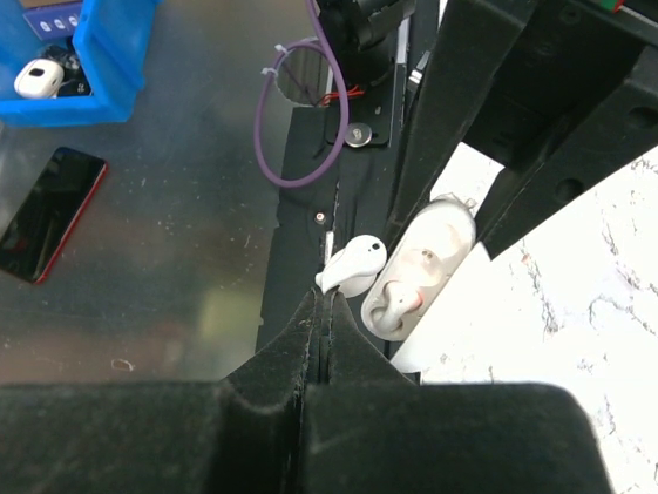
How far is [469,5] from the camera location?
11.5 cm

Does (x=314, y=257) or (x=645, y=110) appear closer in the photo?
(x=645, y=110)

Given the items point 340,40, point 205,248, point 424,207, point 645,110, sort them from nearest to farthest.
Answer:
point 645,110 < point 424,207 < point 340,40 < point 205,248

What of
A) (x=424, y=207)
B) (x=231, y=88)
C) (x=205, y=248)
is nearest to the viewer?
(x=424, y=207)

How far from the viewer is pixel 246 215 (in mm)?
490

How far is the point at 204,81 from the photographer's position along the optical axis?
1.829 ft

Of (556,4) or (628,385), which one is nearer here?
(556,4)

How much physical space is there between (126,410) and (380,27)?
0.432 meters

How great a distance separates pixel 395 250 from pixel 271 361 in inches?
3.80

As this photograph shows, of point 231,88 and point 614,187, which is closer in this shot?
point 614,187

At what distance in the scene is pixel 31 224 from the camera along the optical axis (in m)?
0.532

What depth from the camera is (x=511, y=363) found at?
0.400 metres

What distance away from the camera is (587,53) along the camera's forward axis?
0.403 ft

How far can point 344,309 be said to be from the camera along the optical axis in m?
0.124

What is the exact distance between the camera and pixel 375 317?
0.190 meters

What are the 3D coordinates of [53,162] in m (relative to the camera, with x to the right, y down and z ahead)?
(-0.328, -0.101, 0.555)

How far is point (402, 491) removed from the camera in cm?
2.9

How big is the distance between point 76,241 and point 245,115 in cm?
23.5

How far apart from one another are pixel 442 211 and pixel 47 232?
0.508m

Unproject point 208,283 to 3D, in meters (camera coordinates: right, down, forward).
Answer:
(-0.122, 0.037, 0.474)

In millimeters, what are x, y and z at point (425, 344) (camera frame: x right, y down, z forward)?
(35, 35, 166)

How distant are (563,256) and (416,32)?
1.006 ft

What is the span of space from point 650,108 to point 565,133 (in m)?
0.024
